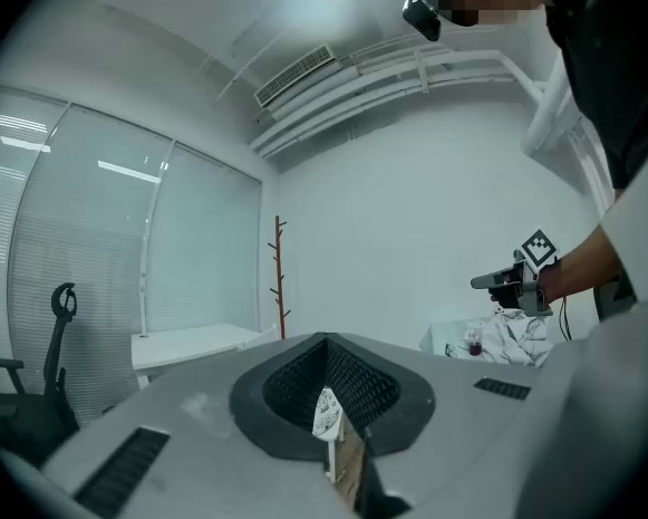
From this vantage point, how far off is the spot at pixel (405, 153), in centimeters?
I'd say 132.2 cm.

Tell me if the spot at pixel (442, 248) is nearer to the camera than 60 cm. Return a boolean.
false

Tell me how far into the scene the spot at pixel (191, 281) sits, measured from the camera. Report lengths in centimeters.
It's roughly 116.5 cm from the lens.

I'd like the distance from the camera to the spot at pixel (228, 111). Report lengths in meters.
Around 1.410 m.

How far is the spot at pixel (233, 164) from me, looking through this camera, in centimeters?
It's roughly 153.7 cm from the lens.

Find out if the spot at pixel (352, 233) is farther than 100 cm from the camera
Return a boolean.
true

